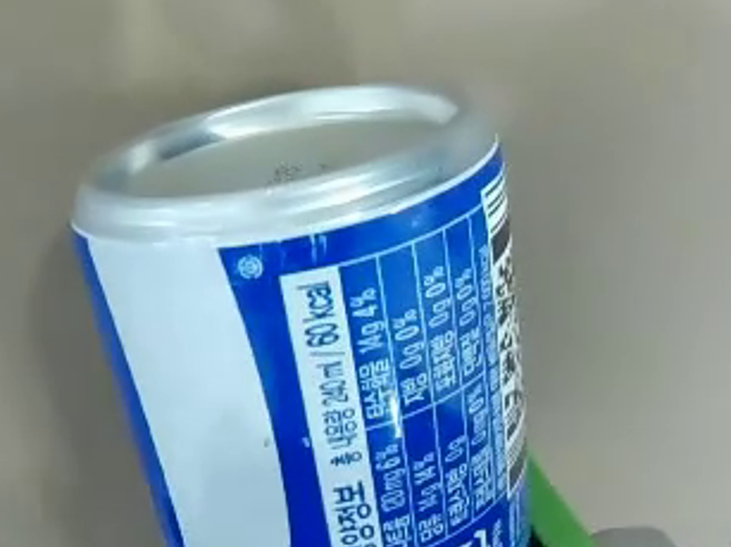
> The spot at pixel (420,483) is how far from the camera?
approximately 4 inches
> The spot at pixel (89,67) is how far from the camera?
approximately 5 inches
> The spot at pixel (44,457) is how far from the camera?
approximately 6 inches
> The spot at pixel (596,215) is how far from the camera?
approximately 5 inches
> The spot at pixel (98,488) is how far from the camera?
approximately 6 inches
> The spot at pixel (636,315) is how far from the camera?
approximately 6 inches
